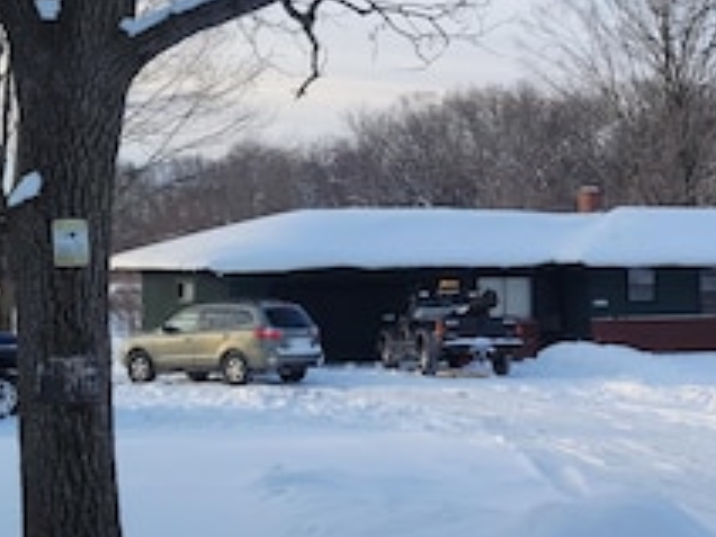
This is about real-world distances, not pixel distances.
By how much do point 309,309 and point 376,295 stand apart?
5.63ft

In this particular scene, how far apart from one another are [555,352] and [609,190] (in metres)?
26.6

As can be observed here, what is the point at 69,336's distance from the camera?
22.9ft

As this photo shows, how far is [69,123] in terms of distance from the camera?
7.04m

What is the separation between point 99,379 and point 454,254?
28.1 m

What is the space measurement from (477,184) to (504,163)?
237 cm

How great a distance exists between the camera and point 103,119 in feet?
23.3

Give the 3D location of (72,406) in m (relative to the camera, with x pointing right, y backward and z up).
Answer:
(-1.30, -6.94, -0.64)

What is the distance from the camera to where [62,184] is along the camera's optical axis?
7.02 meters

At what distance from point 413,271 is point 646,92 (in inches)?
737

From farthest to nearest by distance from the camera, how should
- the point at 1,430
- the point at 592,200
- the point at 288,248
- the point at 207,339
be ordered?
the point at 592,200
the point at 288,248
the point at 207,339
the point at 1,430

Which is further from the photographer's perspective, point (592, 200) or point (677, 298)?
point (592, 200)

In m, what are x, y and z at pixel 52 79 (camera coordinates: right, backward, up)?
(-1.41, -7.07, 0.89)

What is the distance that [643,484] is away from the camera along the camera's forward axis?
13.1 metres

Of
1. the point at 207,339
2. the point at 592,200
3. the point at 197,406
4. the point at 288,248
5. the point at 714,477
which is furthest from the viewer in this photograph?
the point at 592,200

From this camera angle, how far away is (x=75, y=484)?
694 cm

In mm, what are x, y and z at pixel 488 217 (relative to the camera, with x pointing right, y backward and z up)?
(3514, -39020, 1363)

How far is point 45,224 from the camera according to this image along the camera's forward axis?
7012mm

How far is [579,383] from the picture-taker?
27.0 m

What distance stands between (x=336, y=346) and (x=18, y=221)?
1109 inches

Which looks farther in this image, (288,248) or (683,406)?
(288,248)

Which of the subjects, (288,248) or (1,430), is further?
(288,248)

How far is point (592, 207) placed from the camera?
1754 inches
